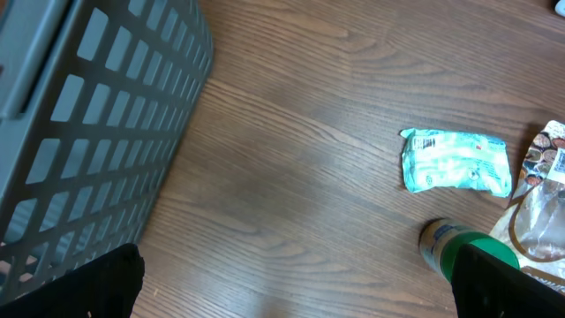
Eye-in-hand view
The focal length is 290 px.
**Question:** How wide is the green packet, so I know how far to open the claw? Give it in cm. Tell me briefly.
**Answer:** Just about 6.6 centimeters.

**Question:** What's the distance from my viewpoint to the green packet? Give it in cm. Tell me briefly.
**Answer:** Estimated at 33.8 centimeters.

